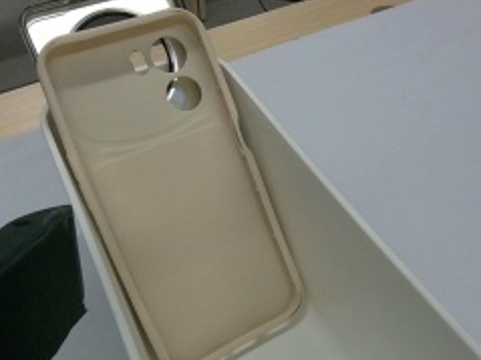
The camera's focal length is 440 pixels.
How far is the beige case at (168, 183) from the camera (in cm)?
21.2
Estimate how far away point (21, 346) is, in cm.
7.1
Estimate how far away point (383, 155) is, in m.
0.325
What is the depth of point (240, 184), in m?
0.224
